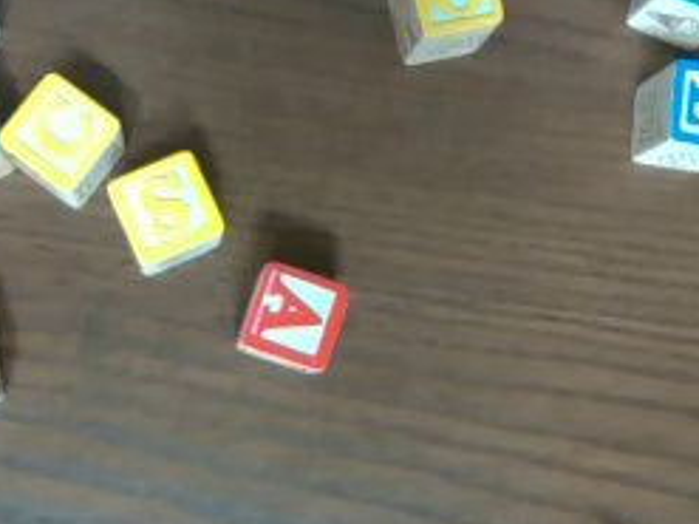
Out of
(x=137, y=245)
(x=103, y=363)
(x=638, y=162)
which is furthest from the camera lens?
(x=638, y=162)

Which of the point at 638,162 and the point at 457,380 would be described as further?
the point at 638,162

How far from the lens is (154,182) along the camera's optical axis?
29.5 centimetres

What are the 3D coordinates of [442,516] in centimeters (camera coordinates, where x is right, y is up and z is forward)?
(3.3, -9.0, 32.8)

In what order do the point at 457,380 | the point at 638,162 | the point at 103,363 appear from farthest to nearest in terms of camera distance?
the point at 638,162, the point at 457,380, the point at 103,363

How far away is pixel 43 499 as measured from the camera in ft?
0.996

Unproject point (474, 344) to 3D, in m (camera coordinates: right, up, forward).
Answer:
(0.044, -0.030, 0.338)

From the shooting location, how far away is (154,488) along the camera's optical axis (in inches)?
12.24

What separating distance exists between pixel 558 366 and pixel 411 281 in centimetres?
6.2

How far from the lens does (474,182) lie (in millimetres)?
346

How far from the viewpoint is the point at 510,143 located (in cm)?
35.1

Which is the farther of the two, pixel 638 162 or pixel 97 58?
pixel 638 162

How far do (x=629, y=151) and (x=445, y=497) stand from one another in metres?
0.147

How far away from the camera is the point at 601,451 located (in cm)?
34.1

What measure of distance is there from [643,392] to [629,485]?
3.4 cm

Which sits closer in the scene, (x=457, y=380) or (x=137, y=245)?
(x=137, y=245)

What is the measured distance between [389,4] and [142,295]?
141 mm

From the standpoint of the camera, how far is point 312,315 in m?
0.299

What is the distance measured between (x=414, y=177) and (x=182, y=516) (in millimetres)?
147

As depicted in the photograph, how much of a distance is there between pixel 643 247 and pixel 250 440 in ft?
0.534

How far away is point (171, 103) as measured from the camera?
33.0 cm

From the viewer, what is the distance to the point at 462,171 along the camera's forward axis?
13.63 inches

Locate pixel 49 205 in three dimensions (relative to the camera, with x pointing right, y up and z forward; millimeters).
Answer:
(-106, 20, 317)
